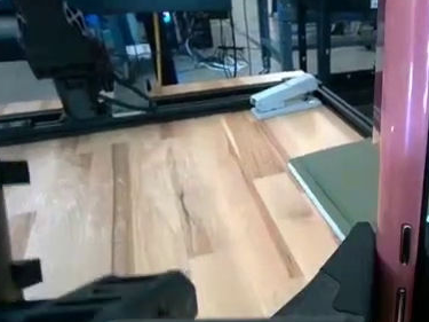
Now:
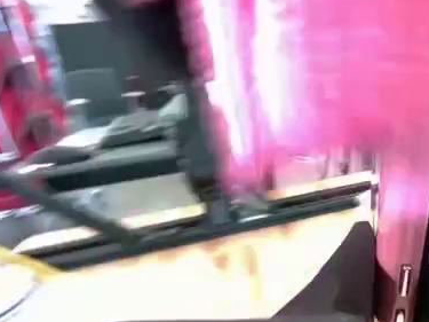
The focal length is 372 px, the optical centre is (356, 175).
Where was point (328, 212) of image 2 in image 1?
[219, 112]
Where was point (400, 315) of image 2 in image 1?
moved
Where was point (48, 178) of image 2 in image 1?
out of view
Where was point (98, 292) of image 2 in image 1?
out of view
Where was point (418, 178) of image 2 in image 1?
moved
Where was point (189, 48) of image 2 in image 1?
out of view
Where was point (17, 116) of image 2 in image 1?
out of view
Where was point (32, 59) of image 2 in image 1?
out of view
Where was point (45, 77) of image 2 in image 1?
out of view
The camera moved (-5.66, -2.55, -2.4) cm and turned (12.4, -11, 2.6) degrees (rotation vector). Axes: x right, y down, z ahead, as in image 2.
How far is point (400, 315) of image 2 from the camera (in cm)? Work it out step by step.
In image 1: it moved, so can't triangulate
Depth by eye: about 8.3 cm
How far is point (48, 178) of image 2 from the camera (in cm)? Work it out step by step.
In image 1: out of view, so can't triangulate
Depth by eye: about 78.3 cm
